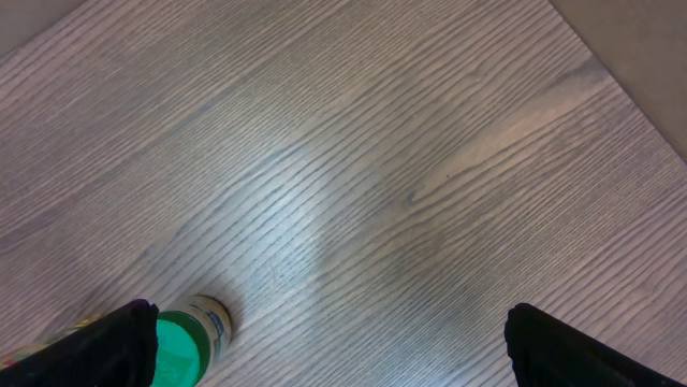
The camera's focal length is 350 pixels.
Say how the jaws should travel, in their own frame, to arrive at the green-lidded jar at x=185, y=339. left 11.9cm, down 14.0cm and forward 12.0cm
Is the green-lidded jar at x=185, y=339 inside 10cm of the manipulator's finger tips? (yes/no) no
